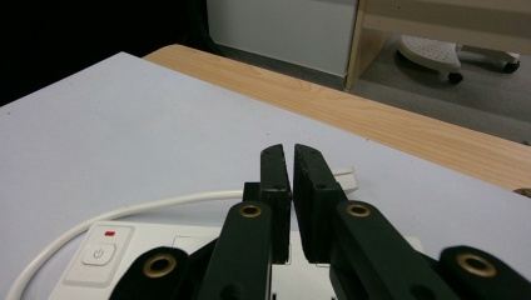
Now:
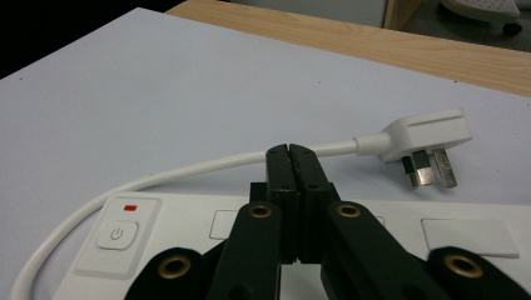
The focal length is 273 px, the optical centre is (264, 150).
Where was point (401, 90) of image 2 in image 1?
[328, 144]
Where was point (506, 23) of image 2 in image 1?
[450, 72]
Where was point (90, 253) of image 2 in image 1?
[77, 268]
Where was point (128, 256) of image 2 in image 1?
[107, 270]
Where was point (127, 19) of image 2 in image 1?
[111, 62]
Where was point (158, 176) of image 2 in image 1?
[132, 208]
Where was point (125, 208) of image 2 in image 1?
[106, 233]
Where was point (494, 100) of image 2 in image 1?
[390, 156]
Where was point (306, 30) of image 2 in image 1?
[266, 84]
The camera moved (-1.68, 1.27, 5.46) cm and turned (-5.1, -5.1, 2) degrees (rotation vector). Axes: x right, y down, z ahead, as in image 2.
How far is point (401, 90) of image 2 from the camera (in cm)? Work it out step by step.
Same point in image 1: (328, 144)
Lens distortion: small
Without the rotation = (328, 144) rotated by (5.1, 5.1, -2) degrees = (354, 116)
Parallax in x = 354 − 401 = -47 px
Pixels from centre = 354 − 264 = 90 px
Depth = (focal length × move right − pixels from centre × move ahead) ÷ parallax = (273 × (-1.68) − 90 × 5.46) ÷ (-47) = (-458.64 − 491.4) ÷ (-47) = -950.04 ÷ (-47) = 20.2 cm
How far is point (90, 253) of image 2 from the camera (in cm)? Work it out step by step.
Same point in image 1: (77, 268)
Lens distortion: small
Without the rotation = (77, 268) rotated by (5.1, 5.1, -2) degrees = (119, 240)
Parallax in x = 119 − 90 = 29 px
Pixels from centre = 119 − 264 = -145 px
Depth = (focal length × move right − pixels from centre × move ahead) ÷ parallax = (273 × (-1.68) − (-145) × 5.46) ÷ 29 = (-458.64 − (-791.7)) ÷ 29 = 333.06 ÷ 29 = 11.5 cm
